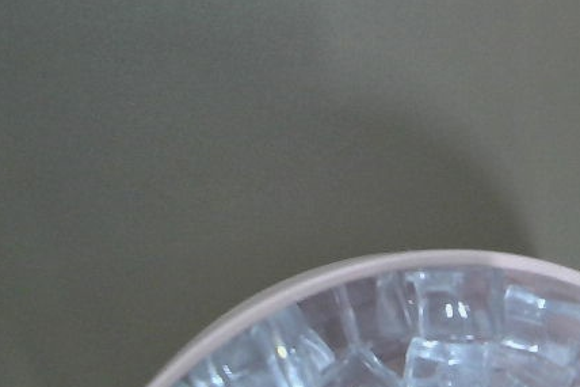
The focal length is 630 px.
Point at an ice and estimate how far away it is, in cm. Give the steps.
Location: (545, 327)
Edge pixels: (534, 352), (550, 300)
Apparent size = sqrt((550 - 534)**2 + (352 - 300)**2) = 54 px
Physical size ~ 1.7 cm
Distance from the camera = focal length * physical size / apparent size = 630 * 1.7 / 54 = 19.8 cm
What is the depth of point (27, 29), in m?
0.224
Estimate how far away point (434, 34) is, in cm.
24.9
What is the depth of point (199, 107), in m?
0.236
